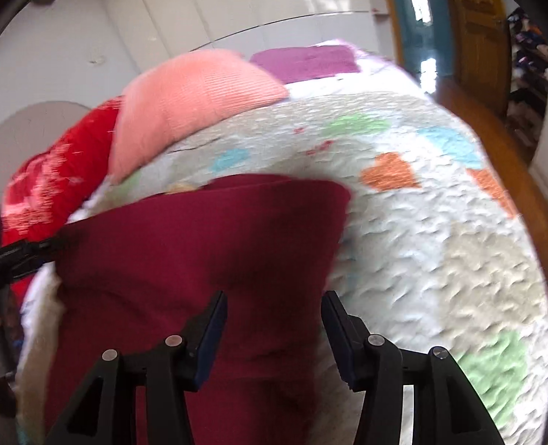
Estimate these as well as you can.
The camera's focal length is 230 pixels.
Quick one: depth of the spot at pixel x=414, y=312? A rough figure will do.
5 in
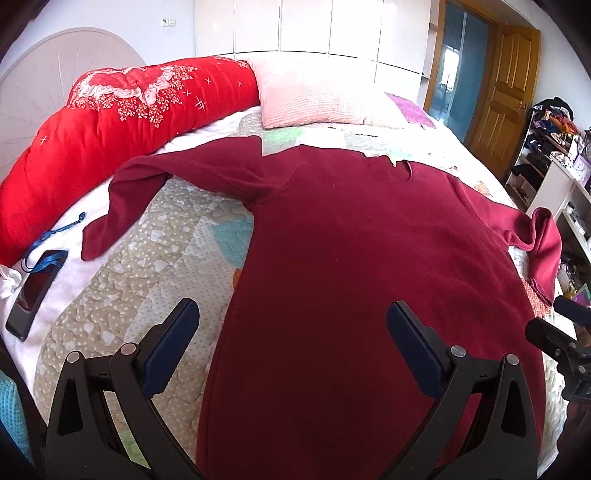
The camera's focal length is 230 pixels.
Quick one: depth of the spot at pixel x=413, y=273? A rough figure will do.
8 in
